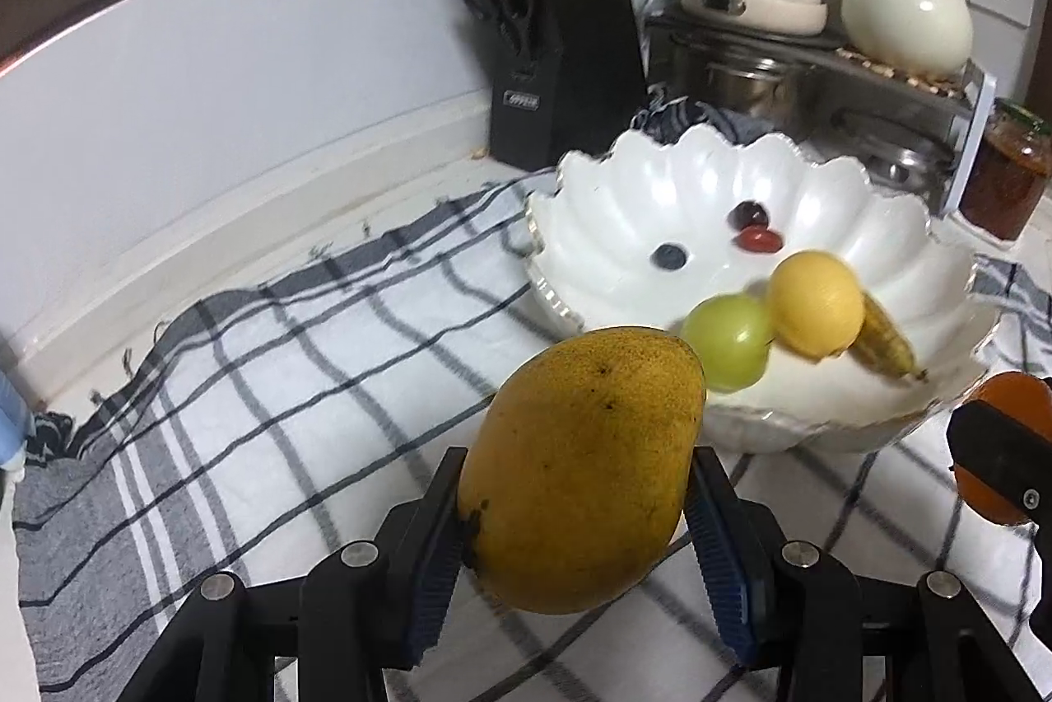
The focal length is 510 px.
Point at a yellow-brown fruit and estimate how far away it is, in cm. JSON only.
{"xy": [577, 462], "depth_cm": 9.3}
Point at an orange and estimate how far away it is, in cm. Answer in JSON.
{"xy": [1007, 400], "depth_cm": 10.2}
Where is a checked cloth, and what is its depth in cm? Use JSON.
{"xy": [294, 407], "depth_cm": 25.6}
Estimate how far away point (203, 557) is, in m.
0.182
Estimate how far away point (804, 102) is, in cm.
50.5
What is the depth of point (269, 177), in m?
0.356
